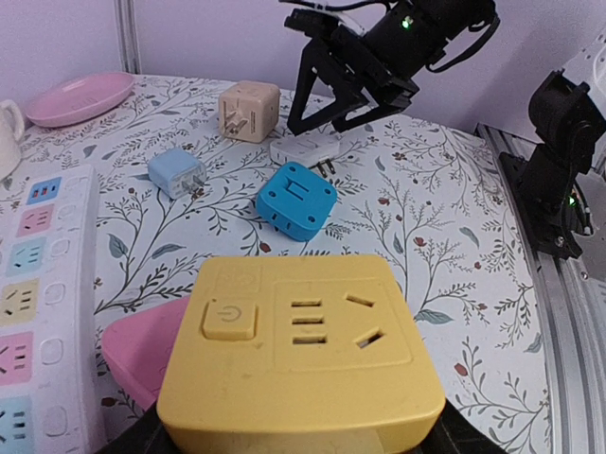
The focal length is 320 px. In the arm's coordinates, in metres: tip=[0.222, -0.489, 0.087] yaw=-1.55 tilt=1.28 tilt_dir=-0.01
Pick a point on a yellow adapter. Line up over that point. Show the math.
Yellow adapter: at (301, 340)
Where the gripper would land: (301, 385)
Gap right in the image ≈ -0.003 m
Gap up in the image ≈ 0.000 m
Image right, in the arm's axes = (cos(yaw), sin(yaw)) = (cos(-1.55), sin(-1.55)) = (0.021, -1.000)
Image up, in the arm's axes = (-sin(yaw), cos(yaw)) = (1.000, 0.021)
Move = gap right · image right + gap up · image up = -0.003 · (0.021, -1.000) + 0.000 · (1.000, 0.021) = (0.000, 0.003) m
Target = tip + move = (0.222, -0.489) + (0.000, 0.003) = (0.222, -0.486) m
Distance to move = √(0.000² + 0.003²) = 0.003 m
Lined up already (within 0.02 m)? 0.003 < 0.02, so yes
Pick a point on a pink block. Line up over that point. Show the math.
Pink block: at (142, 350)
Where the gripper would land: (301, 385)
Gap right in the image ≈ -0.065 m
Gap up in the image ≈ 0.016 m
Image right, in the arm's axes = (cos(yaw), sin(yaw)) = (cos(-1.55), sin(-1.55)) = (0.021, -1.000)
Image up, in the arm's axes = (-sin(yaw), cos(yaw)) = (1.000, 0.021)
Move = gap right · image right + gap up · image up = -0.065 · (0.021, -1.000) + 0.016 · (1.000, 0.021) = (0.015, 0.065) m
Target = tip + move = (0.222, -0.489) + (0.015, 0.065) = (0.237, -0.424) m
Distance to move = √(0.015² + 0.065²) = 0.067 m
Lined up already (within 0.02 m)? 0.067 ≥ 0.02, so no
